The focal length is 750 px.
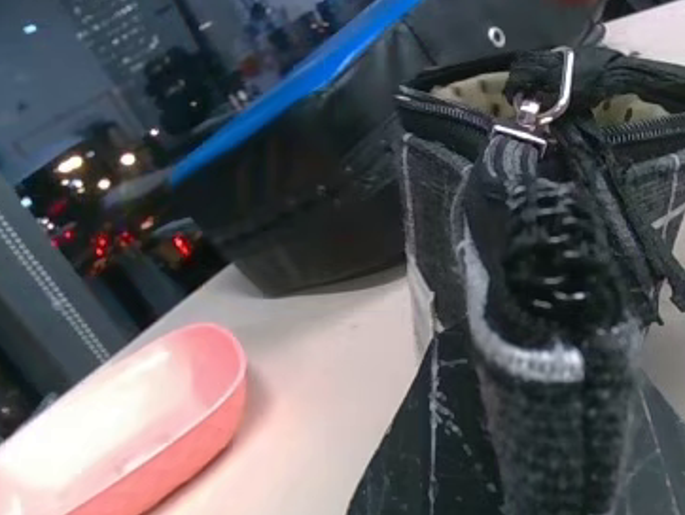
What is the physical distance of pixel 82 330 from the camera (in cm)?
87.6

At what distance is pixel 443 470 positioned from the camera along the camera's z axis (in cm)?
6.6

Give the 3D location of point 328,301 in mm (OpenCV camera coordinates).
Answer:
(-8, 30, 506)

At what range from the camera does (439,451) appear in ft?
0.223

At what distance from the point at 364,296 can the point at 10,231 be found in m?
0.631

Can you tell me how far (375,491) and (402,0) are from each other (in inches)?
17.93

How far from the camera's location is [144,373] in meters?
0.448

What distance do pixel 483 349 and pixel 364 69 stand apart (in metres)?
0.379

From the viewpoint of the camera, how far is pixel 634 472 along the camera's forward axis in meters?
0.064

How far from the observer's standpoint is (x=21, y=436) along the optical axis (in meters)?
0.433

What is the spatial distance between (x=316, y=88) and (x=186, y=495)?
0.729ft

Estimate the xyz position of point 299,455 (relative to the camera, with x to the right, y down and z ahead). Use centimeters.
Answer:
(-1.9, 9.2, 34.7)

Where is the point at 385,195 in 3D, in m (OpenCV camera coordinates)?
(0.025, -0.035, 0.430)

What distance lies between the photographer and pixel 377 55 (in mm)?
427

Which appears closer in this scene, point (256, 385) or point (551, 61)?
point (551, 61)

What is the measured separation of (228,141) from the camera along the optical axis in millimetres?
468

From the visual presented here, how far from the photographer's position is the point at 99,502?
1.159 feet

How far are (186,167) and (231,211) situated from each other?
0.138ft

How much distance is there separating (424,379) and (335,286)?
44.8 cm
